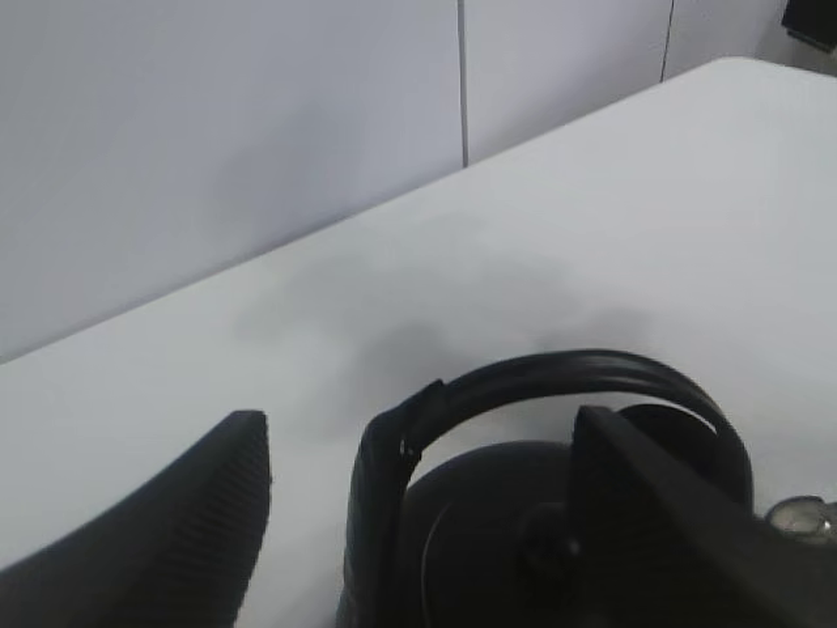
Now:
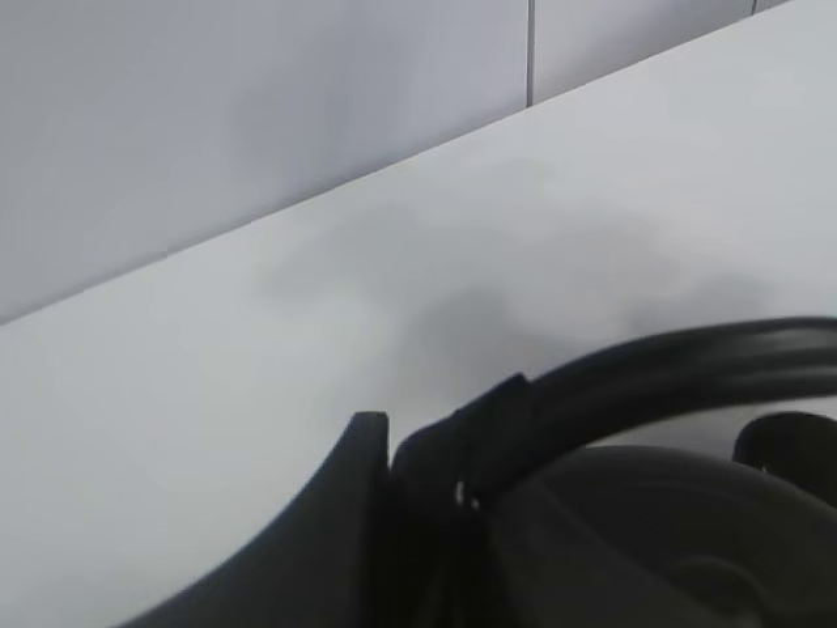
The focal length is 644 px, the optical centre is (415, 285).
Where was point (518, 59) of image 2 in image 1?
[454, 128]
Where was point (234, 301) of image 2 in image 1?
[211, 338]
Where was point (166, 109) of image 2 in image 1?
[153, 177]
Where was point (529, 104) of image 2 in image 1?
[464, 164]
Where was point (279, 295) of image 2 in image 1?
[249, 332]
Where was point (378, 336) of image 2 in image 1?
[334, 364]
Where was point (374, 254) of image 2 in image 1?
[331, 295]
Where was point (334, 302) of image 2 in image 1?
[297, 337]
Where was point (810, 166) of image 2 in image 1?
[690, 217]
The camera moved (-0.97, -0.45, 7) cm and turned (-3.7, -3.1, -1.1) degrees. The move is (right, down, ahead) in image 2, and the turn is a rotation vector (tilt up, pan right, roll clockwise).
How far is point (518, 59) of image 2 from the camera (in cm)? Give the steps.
In image 1: (454, 128)
Lens distortion: small
Without the rotation = (454, 128) rotated by (3.7, 3.1, 1.1) degrees = (494, 83)
Shift in x = 494 − 518 = -24 px
Pixels from centre = 494 − 415 = 79 px
Depth = (focal length × move right − pixels from centre × move ahead) / shift = (644 × (-0.97) − 79 × 7) / (-24) = (-624.68 − 553) / (-24) = -1177.68 / (-24) = 49.1 cm
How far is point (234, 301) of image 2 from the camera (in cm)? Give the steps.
In image 1: (211, 338)
Lens distortion: small
Without the rotation = (211, 338) rotated by (3.7, 3.1, 1.1) degrees = (249, 292)
Shift in x = 249 − 234 = 15 px
Pixels from centre = 249 − 415 = -166 px
Depth = (focal length × move right − pixels from centre × move ahead) / shift = (644 × (-0.97) − (-166) × 7) / 15 = (-624.68 − (-1162)) / 15 = 537.32 / 15 = 35.8 cm
